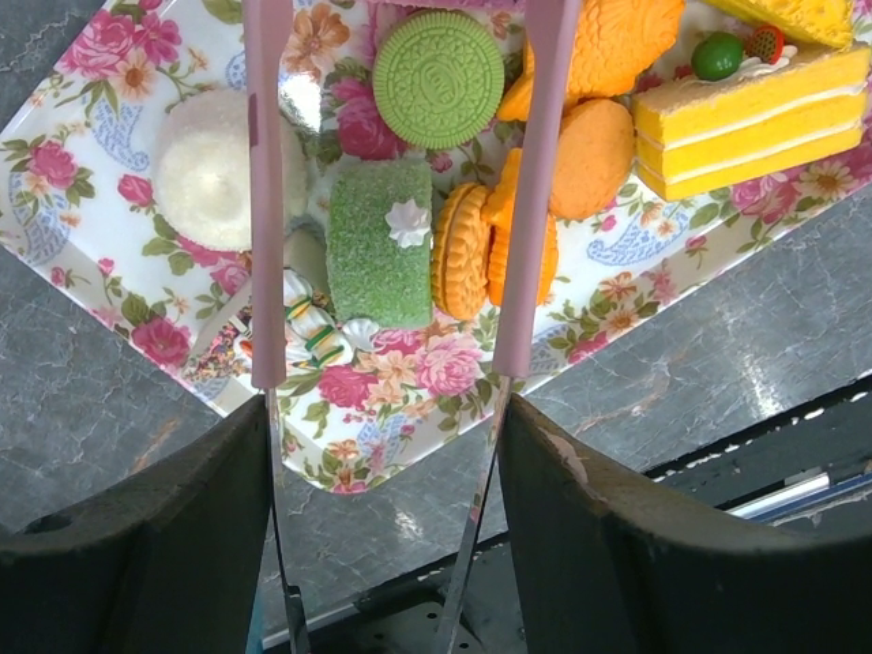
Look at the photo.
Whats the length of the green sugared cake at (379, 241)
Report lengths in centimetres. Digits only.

5.6

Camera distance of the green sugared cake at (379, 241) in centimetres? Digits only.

18.8

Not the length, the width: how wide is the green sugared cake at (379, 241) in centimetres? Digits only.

3.3

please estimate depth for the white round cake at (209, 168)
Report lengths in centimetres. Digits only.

19.2

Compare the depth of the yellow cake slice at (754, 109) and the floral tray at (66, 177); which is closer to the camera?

yellow cake slice

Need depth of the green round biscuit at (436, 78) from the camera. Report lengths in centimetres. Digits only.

19.6

